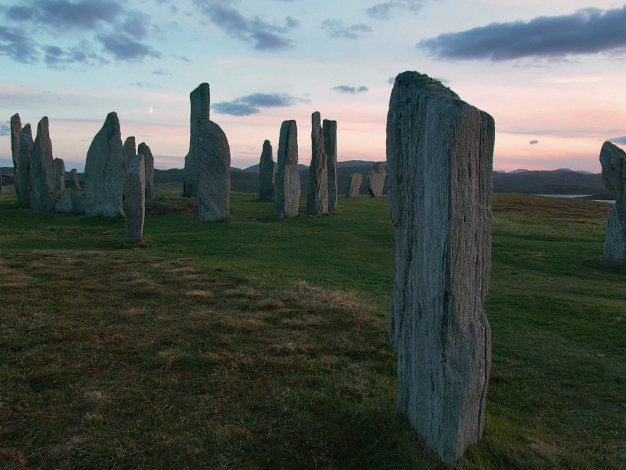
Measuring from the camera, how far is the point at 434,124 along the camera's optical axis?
3.59 metres

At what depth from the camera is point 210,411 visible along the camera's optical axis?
4431mm

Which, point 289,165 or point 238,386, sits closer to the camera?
point 238,386

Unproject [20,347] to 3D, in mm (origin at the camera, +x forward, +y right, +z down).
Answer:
(5660, -3552, 1366)

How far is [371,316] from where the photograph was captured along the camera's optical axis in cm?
740

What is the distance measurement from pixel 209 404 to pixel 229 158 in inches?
538

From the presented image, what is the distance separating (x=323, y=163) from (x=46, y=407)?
17.0m

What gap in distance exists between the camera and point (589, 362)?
5.97 m

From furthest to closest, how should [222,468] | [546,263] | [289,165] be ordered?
[289,165]
[546,263]
[222,468]

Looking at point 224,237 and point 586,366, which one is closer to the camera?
point 586,366

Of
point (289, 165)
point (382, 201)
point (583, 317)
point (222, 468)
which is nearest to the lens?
point (222, 468)

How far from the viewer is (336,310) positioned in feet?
25.0

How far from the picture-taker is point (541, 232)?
17193 millimetres

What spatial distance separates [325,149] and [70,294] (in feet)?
51.1

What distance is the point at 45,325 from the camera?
252 inches

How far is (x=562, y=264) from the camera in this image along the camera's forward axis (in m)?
12.1

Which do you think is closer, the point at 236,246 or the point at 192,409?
the point at 192,409

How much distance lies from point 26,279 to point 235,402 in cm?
631

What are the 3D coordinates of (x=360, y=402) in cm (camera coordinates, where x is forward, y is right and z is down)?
(470, 46, 165)

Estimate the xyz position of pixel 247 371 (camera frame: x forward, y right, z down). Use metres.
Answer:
(5.28, -0.73, 1.53)

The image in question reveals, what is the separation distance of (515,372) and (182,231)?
12156 mm

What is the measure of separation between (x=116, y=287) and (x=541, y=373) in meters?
6.95

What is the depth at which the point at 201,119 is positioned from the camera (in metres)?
17.3
